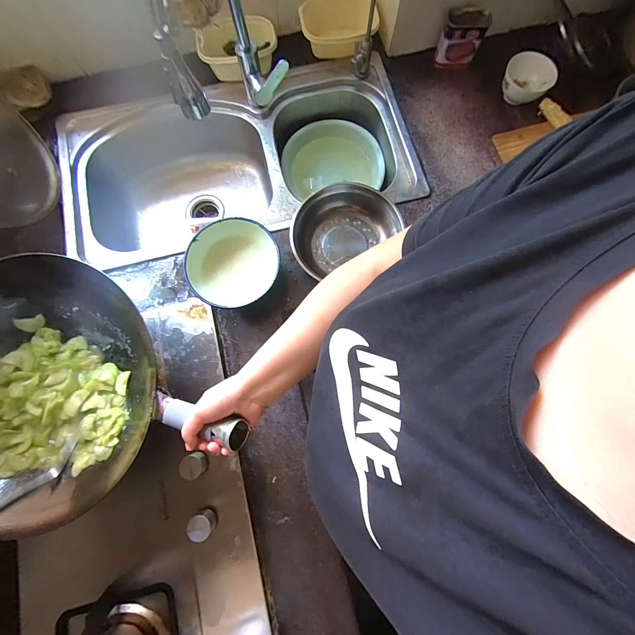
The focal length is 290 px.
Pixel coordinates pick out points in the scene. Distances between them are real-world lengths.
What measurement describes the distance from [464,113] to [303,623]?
1107 mm

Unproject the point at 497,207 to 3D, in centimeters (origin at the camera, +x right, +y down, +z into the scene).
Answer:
(11.5, -7.0, 18.6)

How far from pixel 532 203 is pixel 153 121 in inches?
35.48

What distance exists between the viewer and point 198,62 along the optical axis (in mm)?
672

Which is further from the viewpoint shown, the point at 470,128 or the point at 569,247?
the point at 470,128

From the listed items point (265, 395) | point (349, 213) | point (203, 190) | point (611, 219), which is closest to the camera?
point (611, 219)

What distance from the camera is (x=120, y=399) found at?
492 mm

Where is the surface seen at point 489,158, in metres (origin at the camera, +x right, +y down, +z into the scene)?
(0.402, -0.371, 0.676)

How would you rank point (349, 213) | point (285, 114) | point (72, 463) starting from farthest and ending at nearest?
point (285, 114) > point (349, 213) > point (72, 463)

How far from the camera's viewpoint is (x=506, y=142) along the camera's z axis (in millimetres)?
662

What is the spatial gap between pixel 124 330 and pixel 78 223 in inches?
14.02

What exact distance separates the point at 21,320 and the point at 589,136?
2.436ft

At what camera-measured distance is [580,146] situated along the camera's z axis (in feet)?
0.546

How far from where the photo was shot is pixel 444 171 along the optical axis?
675mm

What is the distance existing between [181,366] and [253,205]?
20.12 inches

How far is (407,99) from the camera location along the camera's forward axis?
714 millimetres

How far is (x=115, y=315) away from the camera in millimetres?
495

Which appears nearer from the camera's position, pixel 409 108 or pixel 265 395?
pixel 265 395

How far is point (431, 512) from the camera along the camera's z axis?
160 mm

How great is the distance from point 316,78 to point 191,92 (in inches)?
14.71

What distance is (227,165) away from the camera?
0.853 metres

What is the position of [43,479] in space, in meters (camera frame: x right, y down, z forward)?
(-0.318, 0.188, 0.336)

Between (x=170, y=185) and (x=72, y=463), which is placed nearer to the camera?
(x=72, y=463)
